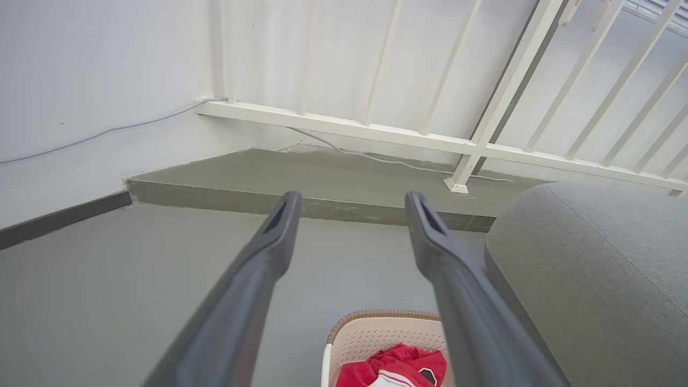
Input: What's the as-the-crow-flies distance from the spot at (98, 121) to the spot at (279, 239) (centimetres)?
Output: Around 70.2 centimetres
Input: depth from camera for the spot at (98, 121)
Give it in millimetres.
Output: Around 547 millimetres
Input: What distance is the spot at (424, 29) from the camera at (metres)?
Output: Around 0.774 metres
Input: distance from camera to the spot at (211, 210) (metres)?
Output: Around 0.736 metres
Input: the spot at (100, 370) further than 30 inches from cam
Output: Nope
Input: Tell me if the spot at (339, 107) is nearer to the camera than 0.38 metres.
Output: Nope
